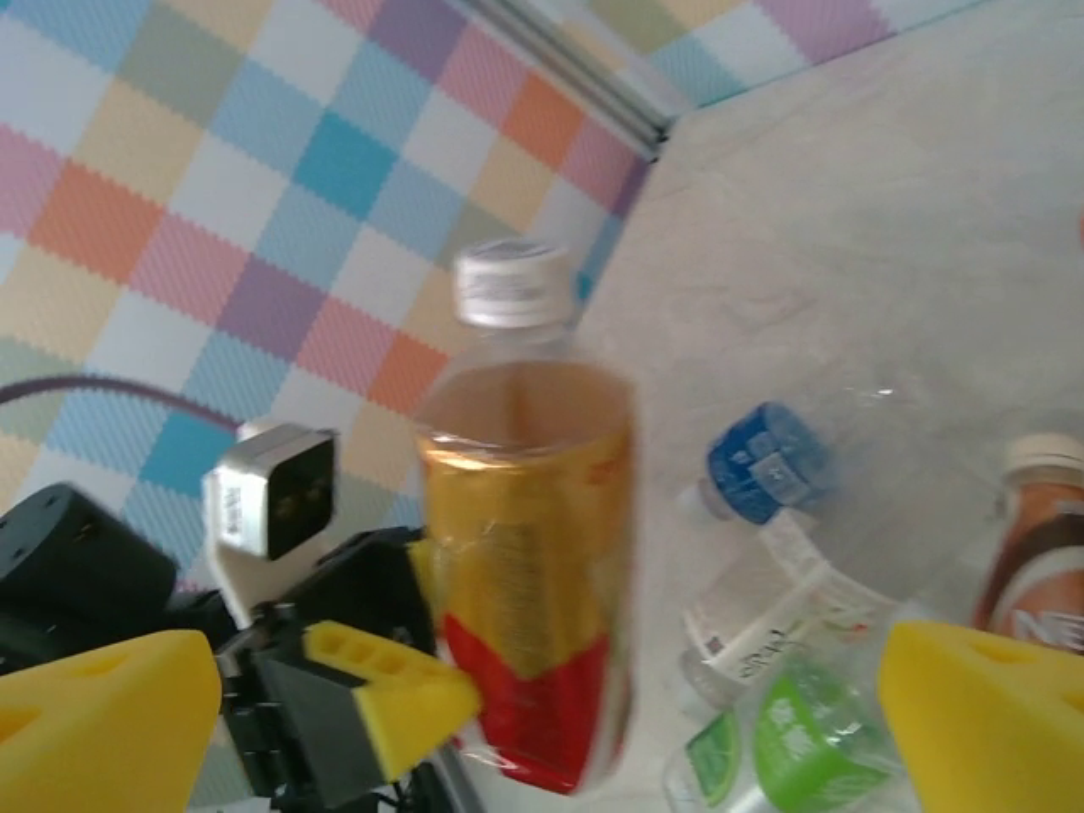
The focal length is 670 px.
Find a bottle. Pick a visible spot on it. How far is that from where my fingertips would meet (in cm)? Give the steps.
Where the fingertips would meet: pixel (544, 659), depth ≈ 9.3 cm
Bottle: pixel (525, 424), depth ≈ 17.5 cm
Forward = object depth - fingertip depth = 17.5 - 9.3 = 8.2 cm
Right of the fingertips ≈ -0.4 cm
Down from the fingertips ≈ -3.1 cm
Total distance = √(forward² + right² + down²) = √(8.2² + (-0.4)² + (-3.1)²) = 8.8 cm
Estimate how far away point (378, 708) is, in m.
0.208
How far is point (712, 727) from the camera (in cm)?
33.4
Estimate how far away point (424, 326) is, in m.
0.779
